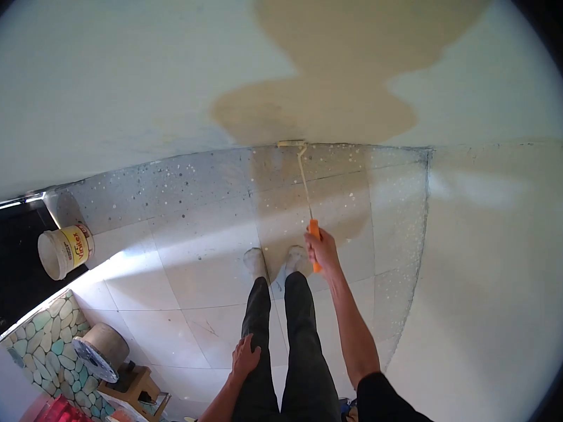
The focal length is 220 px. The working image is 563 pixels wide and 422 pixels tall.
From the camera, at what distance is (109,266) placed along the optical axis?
43.06 inches

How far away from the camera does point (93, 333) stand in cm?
97.6

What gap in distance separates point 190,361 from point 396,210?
5.624ft

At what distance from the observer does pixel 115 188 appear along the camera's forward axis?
1.03 m

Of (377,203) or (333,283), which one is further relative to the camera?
(377,203)

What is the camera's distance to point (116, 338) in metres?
1.07

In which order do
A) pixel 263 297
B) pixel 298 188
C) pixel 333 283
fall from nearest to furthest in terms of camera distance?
pixel 333 283, pixel 263 297, pixel 298 188

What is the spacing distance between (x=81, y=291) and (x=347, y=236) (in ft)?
6.67

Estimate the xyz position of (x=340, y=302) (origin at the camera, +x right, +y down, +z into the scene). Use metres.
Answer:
(0.139, 0.205, 0.448)

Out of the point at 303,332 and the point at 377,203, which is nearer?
the point at 303,332

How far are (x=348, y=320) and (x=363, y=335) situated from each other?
5.1cm

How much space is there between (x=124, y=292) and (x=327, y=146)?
1.56 meters

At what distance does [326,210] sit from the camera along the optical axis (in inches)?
42.43

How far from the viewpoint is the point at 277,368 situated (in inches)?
22.83

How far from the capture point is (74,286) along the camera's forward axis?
1089 mm

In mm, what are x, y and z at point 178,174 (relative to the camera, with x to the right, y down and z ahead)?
(-527, -192, 1012)

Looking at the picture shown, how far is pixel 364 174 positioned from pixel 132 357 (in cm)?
222.8

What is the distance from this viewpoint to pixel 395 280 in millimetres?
1180

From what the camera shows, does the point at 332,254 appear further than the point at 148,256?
No

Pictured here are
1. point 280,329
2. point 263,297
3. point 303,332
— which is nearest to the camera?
point 303,332

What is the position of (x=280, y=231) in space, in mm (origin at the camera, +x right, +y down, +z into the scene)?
(-6, 103, 1072)

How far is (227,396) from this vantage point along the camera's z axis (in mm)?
360

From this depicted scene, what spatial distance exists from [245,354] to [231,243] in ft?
2.09
